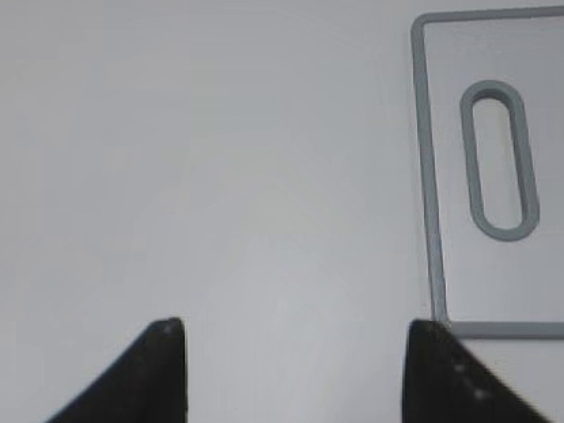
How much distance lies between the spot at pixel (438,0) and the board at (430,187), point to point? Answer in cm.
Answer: ~14.6 cm
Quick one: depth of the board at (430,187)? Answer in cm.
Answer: Roughly 42.1 cm.
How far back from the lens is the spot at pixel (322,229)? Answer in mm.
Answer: Looks like 425 mm.
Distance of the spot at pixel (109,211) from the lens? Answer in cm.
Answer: Depth: 44.5 cm.
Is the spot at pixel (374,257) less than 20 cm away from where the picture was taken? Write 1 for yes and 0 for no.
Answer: 0
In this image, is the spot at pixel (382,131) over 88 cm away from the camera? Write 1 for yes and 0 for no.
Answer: 0
